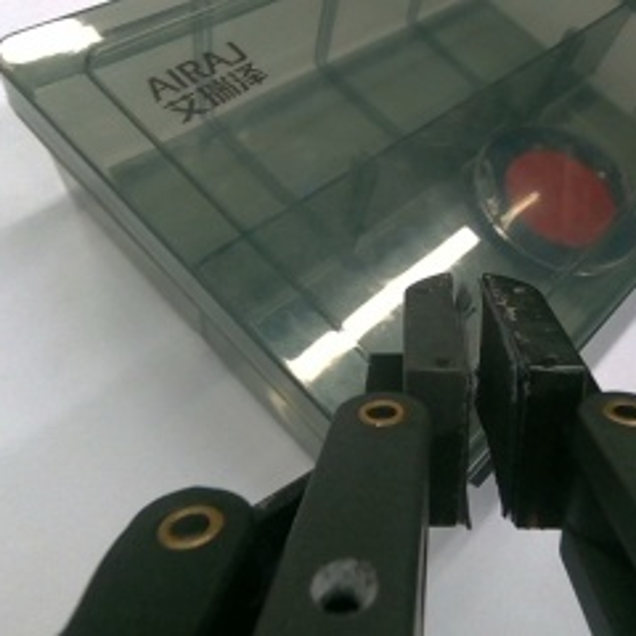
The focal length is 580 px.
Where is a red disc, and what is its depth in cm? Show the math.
Pixel: (563, 200)
Endpoints: (506, 169), (609, 225)
Apparent span = √((609 − 506)² + (225 − 169)²) = 117 px
Real span ≈ 3.9 cm
Distance = focal length × real span ÷ apparent span = 580 × 3.9 ÷ 117 = 19.3 cm
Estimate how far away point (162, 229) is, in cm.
11.8
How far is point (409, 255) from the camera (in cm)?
17.6
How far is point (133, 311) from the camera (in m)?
0.150
